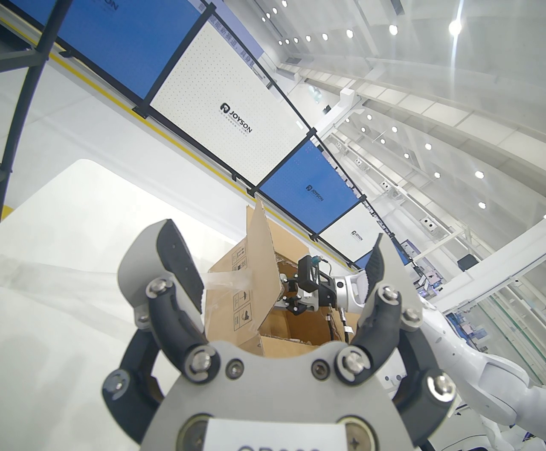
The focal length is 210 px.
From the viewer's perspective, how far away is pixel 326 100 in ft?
21.313

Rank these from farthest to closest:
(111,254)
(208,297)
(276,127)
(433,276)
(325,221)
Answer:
(433,276) > (325,221) > (276,127) > (208,297) > (111,254)

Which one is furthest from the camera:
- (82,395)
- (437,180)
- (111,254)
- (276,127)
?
(437,180)

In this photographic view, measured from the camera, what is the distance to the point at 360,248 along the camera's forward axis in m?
4.006

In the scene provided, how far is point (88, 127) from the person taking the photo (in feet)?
4.426

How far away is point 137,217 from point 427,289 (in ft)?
22.203

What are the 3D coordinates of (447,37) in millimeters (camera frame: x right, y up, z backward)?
(3684, 4103, -3893)

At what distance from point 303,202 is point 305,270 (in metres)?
2.756

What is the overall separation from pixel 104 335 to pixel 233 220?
1767 millimetres

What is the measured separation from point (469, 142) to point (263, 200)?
222.05 inches

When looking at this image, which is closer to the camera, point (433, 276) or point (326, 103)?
point (433, 276)

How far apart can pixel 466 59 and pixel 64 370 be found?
6.936 m

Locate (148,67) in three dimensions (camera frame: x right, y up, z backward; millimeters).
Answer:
(-1188, 1442, -1756)

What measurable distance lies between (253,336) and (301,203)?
2.844m

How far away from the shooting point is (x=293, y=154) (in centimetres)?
258.1

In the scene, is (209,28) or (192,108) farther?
(192,108)

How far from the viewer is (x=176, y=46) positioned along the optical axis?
169.3cm

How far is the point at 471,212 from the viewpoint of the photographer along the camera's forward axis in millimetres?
5766

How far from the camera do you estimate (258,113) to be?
2.196m

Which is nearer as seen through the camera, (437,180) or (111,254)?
(111,254)

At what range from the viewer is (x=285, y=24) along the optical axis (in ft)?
20.258

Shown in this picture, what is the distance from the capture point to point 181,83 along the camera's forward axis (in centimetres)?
188.2

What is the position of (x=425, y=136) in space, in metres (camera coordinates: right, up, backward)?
(4.149, 2.498, -5.532)
